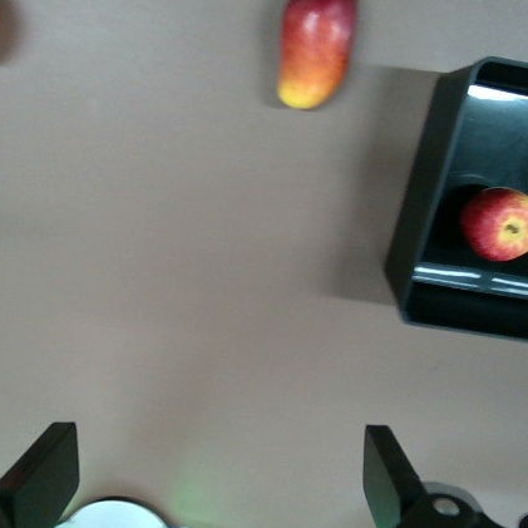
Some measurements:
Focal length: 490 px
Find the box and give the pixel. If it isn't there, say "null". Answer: (x=424, y=216)
